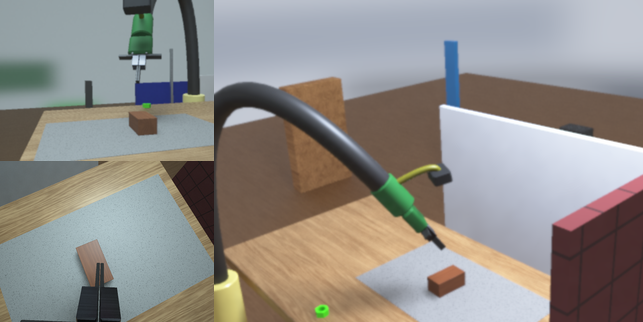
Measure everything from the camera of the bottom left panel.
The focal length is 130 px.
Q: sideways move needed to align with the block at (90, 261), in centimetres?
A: 1.9 centimetres left
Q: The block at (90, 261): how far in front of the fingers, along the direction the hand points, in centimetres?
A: 6.4 centimetres
